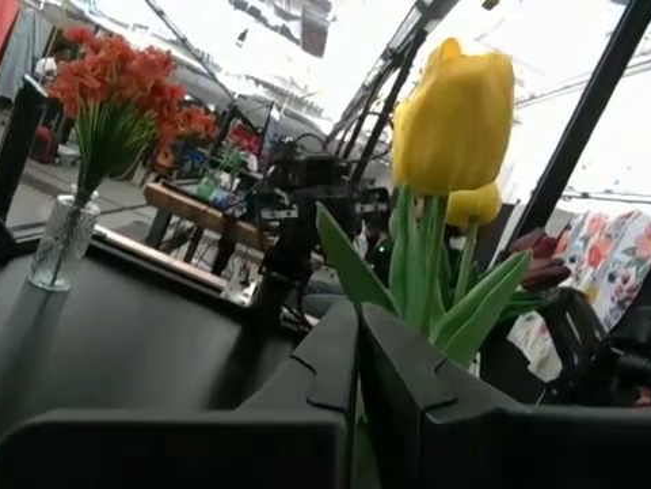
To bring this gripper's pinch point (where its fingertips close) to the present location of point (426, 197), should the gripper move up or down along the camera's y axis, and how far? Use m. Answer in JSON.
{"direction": "up", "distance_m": 0.040}

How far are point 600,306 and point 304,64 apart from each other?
13.069 feet

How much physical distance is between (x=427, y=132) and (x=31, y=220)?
3.632 meters

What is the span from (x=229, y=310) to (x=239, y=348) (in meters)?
0.138

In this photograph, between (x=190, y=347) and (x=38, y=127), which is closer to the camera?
(x=190, y=347)

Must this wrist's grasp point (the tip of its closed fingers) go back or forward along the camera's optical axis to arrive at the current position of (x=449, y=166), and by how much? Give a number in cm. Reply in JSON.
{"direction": "forward", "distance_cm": 7.0}

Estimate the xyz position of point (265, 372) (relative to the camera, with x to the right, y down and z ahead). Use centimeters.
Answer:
(-8.3, 17.5, 59.9)

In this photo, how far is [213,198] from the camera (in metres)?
1.995

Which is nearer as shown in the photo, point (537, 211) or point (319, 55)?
point (537, 211)

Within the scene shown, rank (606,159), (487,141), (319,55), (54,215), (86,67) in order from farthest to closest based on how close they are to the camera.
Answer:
1. (319,55)
2. (606,159)
3. (54,215)
4. (86,67)
5. (487,141)

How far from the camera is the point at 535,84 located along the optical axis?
4172mm

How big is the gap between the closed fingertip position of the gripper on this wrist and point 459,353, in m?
0.066

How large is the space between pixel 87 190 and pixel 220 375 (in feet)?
0.940

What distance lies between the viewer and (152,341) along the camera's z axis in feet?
1.783

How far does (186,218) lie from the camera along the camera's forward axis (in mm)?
1774

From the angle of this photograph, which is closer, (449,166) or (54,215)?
(449,166)

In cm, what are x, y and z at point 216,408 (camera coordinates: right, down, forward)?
(-11.7, 17.6, 46.8)

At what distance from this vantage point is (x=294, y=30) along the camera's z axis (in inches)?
199.83

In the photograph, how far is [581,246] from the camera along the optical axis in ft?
10.365

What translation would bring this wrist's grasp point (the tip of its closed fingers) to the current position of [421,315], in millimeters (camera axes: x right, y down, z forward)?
(27, 6, 54)

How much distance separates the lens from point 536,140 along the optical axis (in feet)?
14.506

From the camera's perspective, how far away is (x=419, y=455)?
6.0 cm

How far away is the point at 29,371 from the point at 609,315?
2960mm

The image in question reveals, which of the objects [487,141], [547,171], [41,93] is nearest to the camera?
[487,141]

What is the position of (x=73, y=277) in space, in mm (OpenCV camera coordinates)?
(-338, 45, 582)

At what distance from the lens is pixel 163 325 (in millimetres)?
601

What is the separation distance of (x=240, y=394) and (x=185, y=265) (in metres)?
0.409
